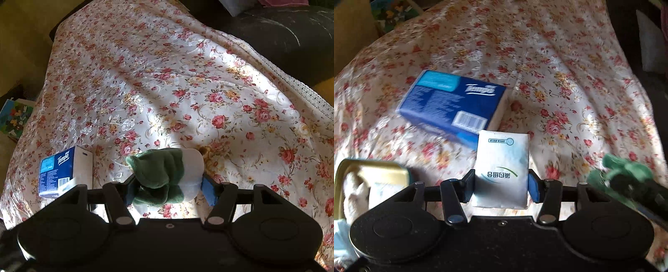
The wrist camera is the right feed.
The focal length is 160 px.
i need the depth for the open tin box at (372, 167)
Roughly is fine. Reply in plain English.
Measured from the camera, the open tin box at (372, 167) is 21 cm away.

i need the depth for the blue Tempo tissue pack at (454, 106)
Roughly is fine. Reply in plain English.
Measured from the camera, the blue Tempo tissue pack at (454, 106) is 20 cm away.

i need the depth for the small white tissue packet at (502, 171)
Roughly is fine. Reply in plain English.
Measured from the camera, the small white tissue packet at (502, 171) is 13 cm away.

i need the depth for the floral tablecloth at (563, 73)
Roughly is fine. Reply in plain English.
Measured from the camera, the floral tablecloth at (563, 73) is 31 cm away.

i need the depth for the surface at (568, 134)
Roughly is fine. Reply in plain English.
Measured from the camera, the surface at (568, 134) is 24 cm away.

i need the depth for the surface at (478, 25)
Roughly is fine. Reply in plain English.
Measured from the camera, the surface at (478, 25) is 39 cm away.

